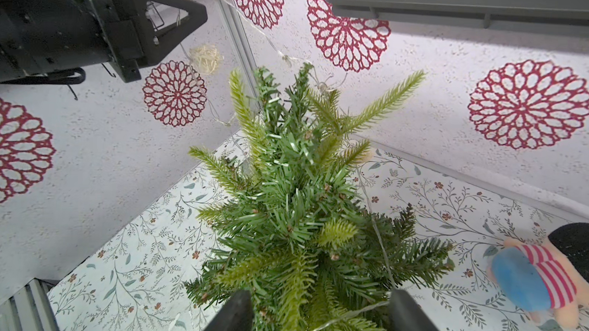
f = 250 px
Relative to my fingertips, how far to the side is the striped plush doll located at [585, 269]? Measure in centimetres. Right 36 centimetres.
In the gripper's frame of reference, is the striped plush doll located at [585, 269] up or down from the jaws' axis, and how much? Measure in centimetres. Down 18 centimetres.
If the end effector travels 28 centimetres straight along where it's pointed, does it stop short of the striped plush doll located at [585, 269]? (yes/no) No.
